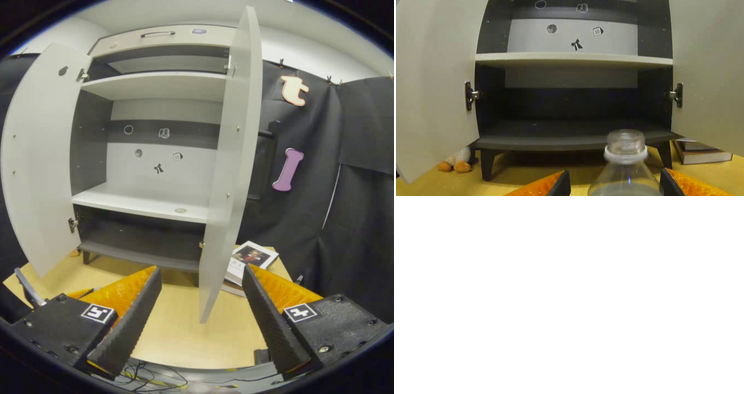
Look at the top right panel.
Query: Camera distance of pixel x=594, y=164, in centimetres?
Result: 48.0cm
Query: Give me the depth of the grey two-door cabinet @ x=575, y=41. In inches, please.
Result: 24.0in
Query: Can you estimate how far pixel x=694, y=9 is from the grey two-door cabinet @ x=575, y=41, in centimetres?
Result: 41.8cm
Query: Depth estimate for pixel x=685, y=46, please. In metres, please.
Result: 0.313m
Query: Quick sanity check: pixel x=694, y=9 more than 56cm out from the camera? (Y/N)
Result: N
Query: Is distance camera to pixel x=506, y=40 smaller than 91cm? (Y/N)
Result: Y
